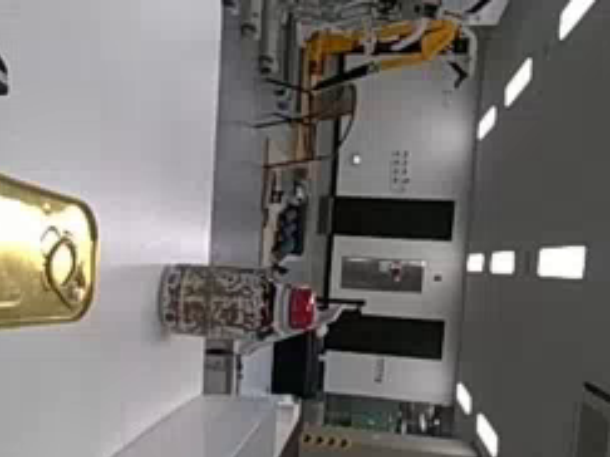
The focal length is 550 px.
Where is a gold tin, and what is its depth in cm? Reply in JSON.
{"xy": [11, 277], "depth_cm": 19.8}
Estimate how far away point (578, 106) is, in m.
5.110
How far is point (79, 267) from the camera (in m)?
0.243
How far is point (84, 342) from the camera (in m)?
0.364
